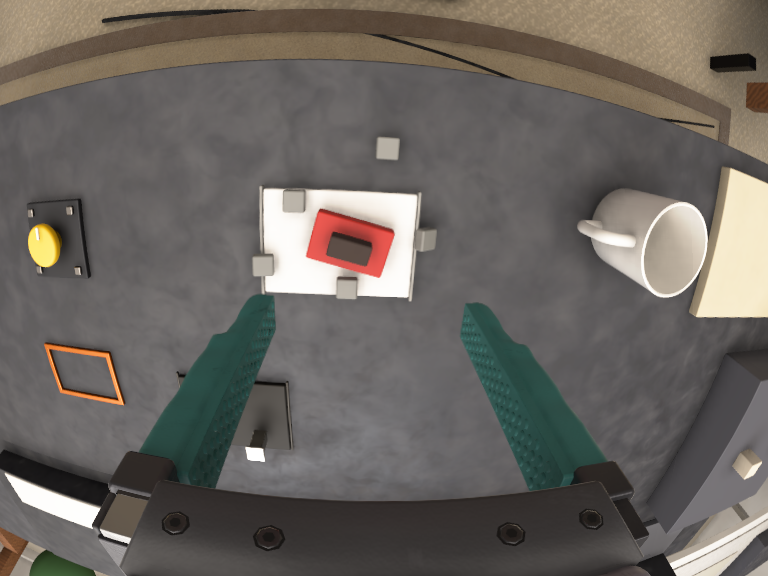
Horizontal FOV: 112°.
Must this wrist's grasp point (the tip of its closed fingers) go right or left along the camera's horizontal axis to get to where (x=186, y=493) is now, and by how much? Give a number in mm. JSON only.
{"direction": "left", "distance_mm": 26}

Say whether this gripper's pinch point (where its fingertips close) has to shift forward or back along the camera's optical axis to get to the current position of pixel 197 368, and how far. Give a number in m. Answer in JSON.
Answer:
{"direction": "back", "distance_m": 0.063}

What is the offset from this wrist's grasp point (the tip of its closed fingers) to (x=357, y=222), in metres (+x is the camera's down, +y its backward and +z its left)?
(-0.069, -0.167, 0.017)

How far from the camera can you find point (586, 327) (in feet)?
1.367

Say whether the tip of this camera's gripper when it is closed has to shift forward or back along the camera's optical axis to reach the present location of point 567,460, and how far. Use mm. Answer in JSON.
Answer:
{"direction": "back", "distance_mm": 88}

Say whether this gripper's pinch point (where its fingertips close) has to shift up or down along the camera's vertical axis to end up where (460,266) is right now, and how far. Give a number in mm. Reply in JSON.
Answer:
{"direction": "up", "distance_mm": 33}

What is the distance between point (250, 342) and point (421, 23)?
3.483ft

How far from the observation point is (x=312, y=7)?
0.872 m

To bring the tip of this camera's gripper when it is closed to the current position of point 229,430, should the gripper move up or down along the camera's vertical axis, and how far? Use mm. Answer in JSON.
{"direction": "down", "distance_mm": 27}

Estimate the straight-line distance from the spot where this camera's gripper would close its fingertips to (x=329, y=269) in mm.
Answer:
206

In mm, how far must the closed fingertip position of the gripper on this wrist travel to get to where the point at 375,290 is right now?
209

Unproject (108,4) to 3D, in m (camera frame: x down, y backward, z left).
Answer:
(-0.885, -0.785, 0.860)

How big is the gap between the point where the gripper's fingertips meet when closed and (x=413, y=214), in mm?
203

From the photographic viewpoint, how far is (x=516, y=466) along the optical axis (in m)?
0.493

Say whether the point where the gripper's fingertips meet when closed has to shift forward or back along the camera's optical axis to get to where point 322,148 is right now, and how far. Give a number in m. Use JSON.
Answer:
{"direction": "forward", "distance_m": 0.166}

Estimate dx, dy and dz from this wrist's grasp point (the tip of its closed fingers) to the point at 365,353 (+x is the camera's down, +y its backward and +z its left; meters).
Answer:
(0.057, -0.242, 0.013)

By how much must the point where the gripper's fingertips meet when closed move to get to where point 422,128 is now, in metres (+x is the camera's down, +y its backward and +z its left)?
(-0.155, -0.164, -0.041)

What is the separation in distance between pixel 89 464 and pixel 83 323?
0.281m

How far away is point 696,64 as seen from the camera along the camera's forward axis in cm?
93.6

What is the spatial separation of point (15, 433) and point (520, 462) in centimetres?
80.2
